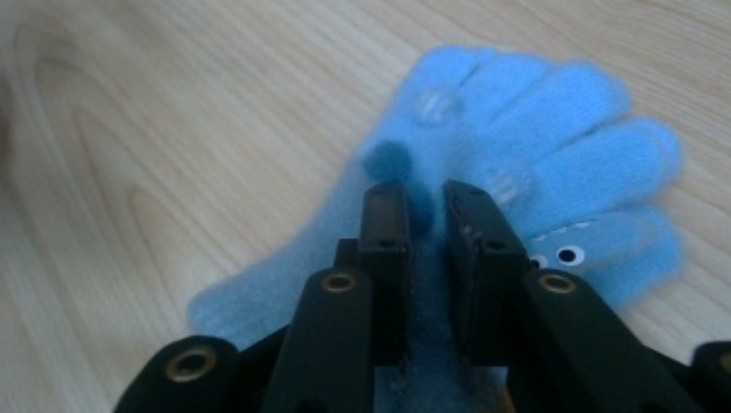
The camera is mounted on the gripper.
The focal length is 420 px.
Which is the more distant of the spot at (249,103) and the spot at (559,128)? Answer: the spot at (249,103)
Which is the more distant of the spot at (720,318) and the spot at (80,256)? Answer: the spot at (80,256)
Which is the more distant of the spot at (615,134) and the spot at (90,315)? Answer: the spot at (90,315)
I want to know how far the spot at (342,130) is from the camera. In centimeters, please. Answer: 14.4 cm
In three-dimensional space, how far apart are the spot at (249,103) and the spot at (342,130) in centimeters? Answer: 3.8 cm
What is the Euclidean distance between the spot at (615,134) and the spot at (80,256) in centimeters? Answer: 15.9 cm
